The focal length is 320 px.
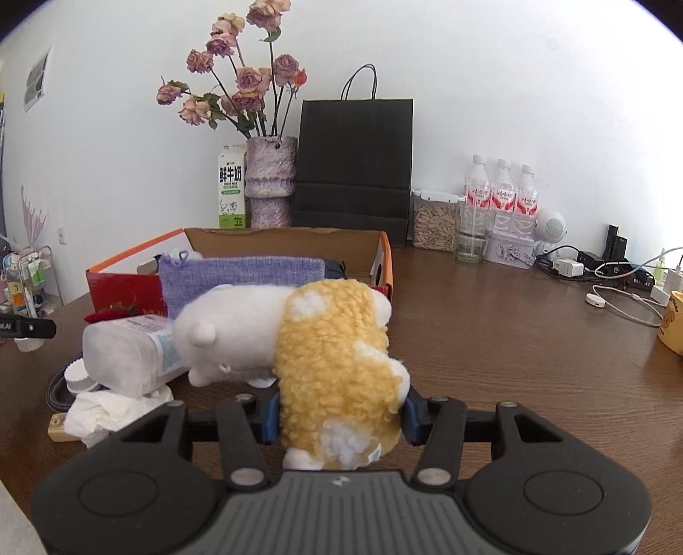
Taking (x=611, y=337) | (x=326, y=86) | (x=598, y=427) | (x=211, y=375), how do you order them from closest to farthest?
(x=211, y=375) < (x=598, y=427) < (x=611, y=337) < (x=326, y=86)

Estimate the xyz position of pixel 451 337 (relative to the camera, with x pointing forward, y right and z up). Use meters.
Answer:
(0.320, 0.115, -0.030)

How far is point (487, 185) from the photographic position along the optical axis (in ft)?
2.078

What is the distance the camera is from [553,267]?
58.6 cm

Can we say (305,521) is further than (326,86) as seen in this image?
No

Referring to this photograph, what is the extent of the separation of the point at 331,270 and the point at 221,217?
0.506 meters

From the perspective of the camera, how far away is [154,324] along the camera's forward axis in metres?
0.216

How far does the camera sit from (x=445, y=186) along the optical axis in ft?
2.290

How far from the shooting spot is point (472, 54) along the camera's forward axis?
0.539 m

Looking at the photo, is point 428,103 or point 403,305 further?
point 428,103

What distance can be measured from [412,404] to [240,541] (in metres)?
0.076

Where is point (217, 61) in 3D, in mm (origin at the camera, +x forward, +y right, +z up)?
(674, -369, 734)

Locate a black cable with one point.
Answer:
(59, 389)

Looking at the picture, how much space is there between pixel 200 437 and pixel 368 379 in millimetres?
59

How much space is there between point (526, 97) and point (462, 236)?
425 millimetres

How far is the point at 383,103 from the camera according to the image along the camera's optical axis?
22.13 inches

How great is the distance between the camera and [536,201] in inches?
23.98

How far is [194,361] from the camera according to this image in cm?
14.1
